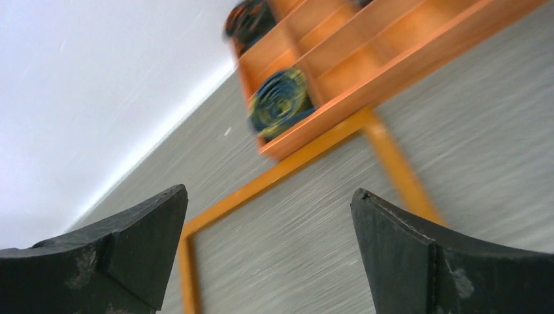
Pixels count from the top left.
Depth to the surface at (402, 180), please. Measure in m.
=> 0.265 m.
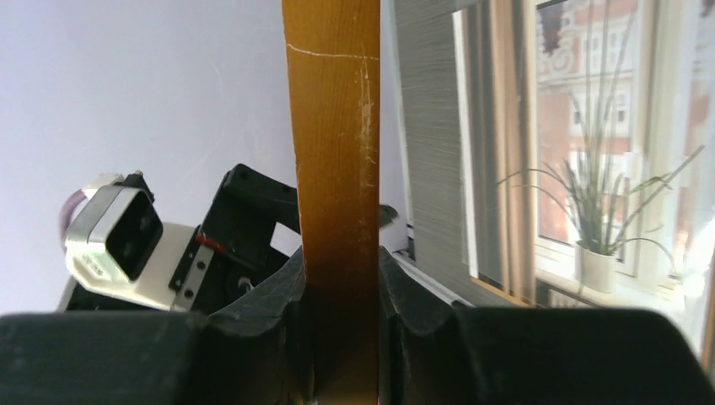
Depth to the surface at (342, 375), please. Measure in m.
=> 0.107 m.
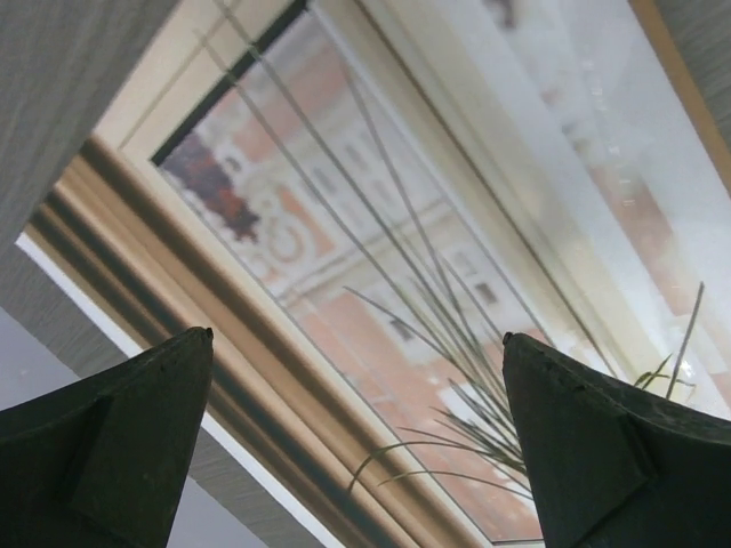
Depth to the surface at (324, 419), please. Measure in m.
=> 0.267 m.
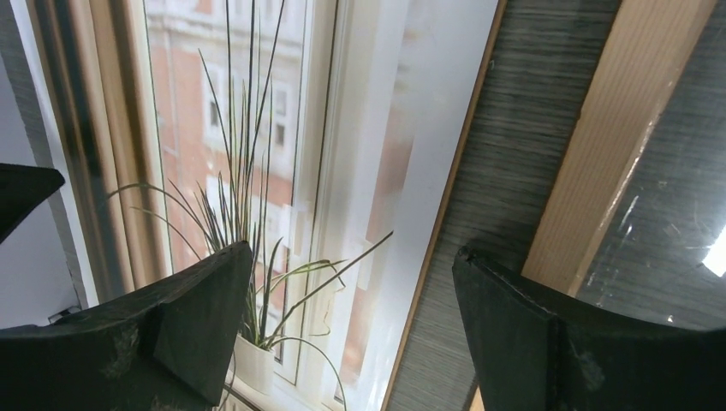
Depth to the surface at (360, 257), please. Measure in m.
=> 0.170 m.
